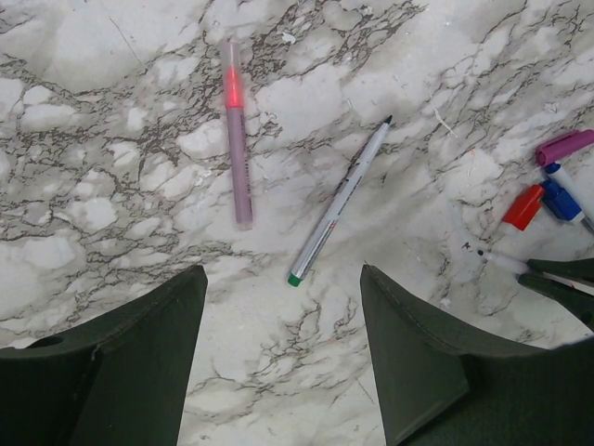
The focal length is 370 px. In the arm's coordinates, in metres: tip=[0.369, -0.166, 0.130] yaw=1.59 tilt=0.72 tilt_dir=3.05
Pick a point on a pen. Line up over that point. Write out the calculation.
Pen: at (314, 245)
Going straight down, the gripper lands at: (275, 229)
Gap right in the picture ≈ 0.027 m
Gap up in the picture ≈ -0.011 m
Picture right, in the arm's axes = (cos(yaw), sin(yaw)) = (cos(1.59), sin(1.59)) = (-0.019, 1.000)
Picture up, in the arm's axes = (-sin(yaw), cos(yaw)) = (-1.000, -0.019)
Move = gap right · picture right + gap up · picture up = 0.027 · (-0.019, 1.000) + (-0.011) · (-1.000, -0.019) = (0.010, 0.027) m
Goal = tip + move = (0.369, -0.166) + (0.010, 0.027) = (0.379, -0.139) m
Length of the move = √(0.010² + 0.027²) = 0.029 m
Lined up before the move (within 0.02 m)? 0.029 ≥ 0.02, so no
